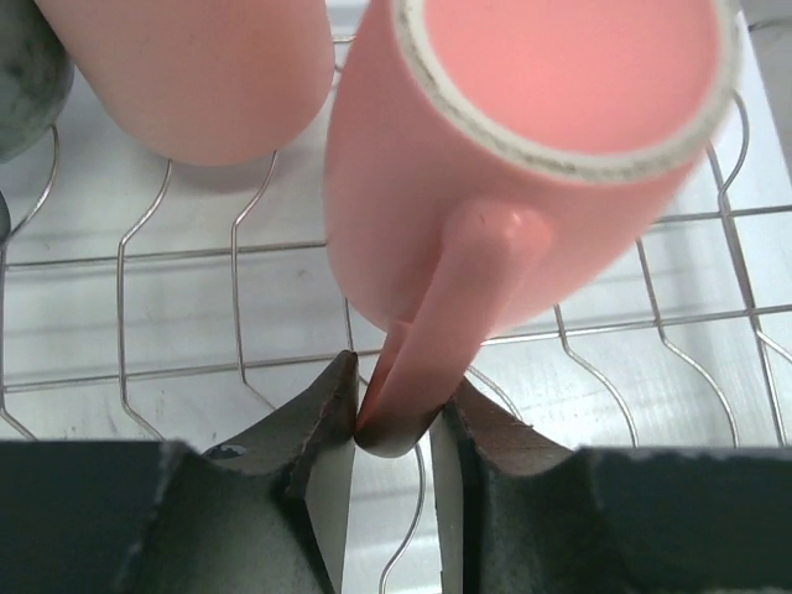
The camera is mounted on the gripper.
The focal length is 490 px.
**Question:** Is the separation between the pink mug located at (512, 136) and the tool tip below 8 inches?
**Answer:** yes

